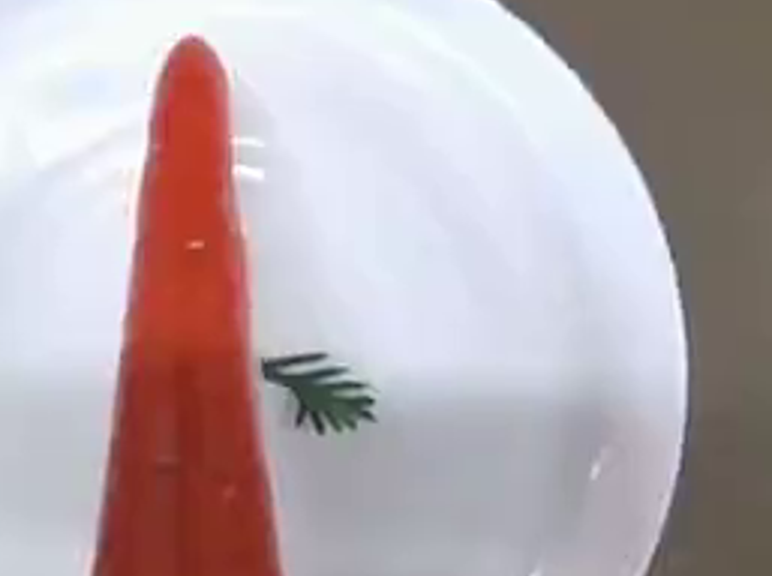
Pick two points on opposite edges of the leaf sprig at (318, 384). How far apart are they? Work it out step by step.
Real size ≈ 1.7 cm
Endpoints: (314, 351), (324, 432)
Apparent size = √((324 − 314)² + (432 − 351)²) = 82 px
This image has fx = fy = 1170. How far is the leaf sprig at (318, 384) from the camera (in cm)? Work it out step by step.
Depth = focal length × real size ÷ apparent size = 1170 × 1.7 ÷ 82 = 24.3 cm
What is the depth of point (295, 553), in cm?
23.8
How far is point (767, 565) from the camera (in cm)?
24.9
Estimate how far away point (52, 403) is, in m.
0.231
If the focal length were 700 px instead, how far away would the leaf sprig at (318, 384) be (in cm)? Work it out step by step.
Depth = focal length × real size ÷ apparent size = 700 × 1.7 ÷ 82 = 14.5 cm
